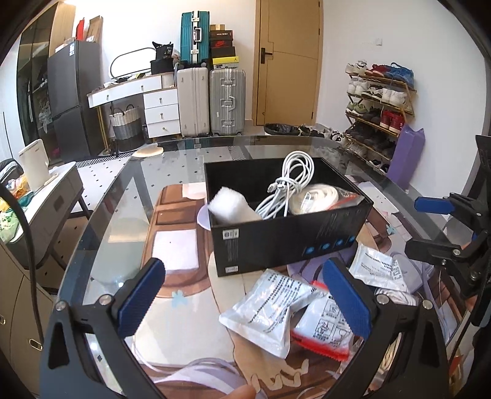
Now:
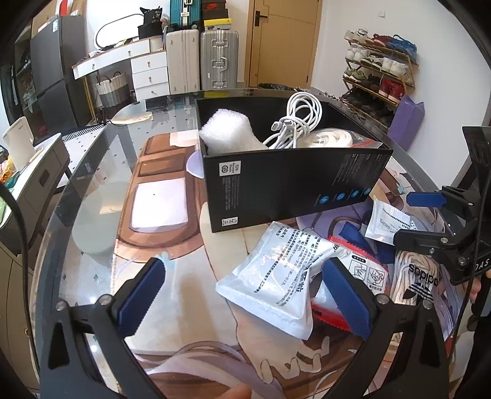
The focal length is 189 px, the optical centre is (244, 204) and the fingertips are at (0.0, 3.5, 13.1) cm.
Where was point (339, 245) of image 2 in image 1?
[317, 288]
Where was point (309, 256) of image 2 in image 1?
[292, 297]
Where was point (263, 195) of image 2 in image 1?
[257, 250]
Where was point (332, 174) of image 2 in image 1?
[315, 231]
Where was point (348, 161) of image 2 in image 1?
[328, 220]
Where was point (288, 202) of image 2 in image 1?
[278, 254]
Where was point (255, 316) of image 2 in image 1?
[247, 340]
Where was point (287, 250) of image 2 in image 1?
[275, 292]
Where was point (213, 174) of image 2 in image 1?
[218, 237]
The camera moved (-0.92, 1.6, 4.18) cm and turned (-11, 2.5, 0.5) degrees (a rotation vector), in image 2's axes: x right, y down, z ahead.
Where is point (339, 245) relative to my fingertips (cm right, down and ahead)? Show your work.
Same point in image 1: (317, 288)
Lens distortion: significant, but it mostly cancels in the depth
Corrected for the turn = (317, 288) rotated by (11, -2.5, -0.5) degrees = (304, 246)
Parallax in x = 304 - 339 = -35 px
Pixels from centre = 304 - 244 = 60 px
Depth = (focal length · move right - pixels from centre · move ahead) / parallax = (189 · (-0.92) - 60 · 4.18) / (-35) = (-173.88 - 250.8) / (-35) = -424.68 / (-35) = 12.1 cm
Right of the camera ≈ 6.8 cm
Down from the camera ≈ 3.0 cm
Offset = (right, down, depth) - fingertips = (6.8, 3.0, 12.1) - (0.0, 3.5, 13.1) = (6.8, -0.5, -1.0) cm
Would closing now pinch that exact spot? no
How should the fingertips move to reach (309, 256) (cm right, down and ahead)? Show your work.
Same point in image 1: (292, 297)
Lens distortion: significant, but it mostly cancels in the depth
Corrected for the turn = (292, 297) rotated by (11, -2.5, -0.5) degrees = (281, 254)
Parallax in x = 281 - 309 = -28 px
Pixels from centre = 281 - 244 = 37 px
Depth = (focal length · move right - pixels from centre · move ahead) / parallax = (189 · (-0.92) - 37 · 4.18) / (-28) = (-173.88 - 154.66) / (-28) = -328.54 / (-28) = 11.7 cm
Right of the camera ≈ 4.3 cm
Down from the camera ≈ 3.5 cm
Offset = (right, down, depth) - fingertips = (4.3, 3.5, 11.7) - (0.0, 3.5, 13.1) = (4.3, 0.0, -1.4) cm
Would closing now pinch that exact spot? maybe
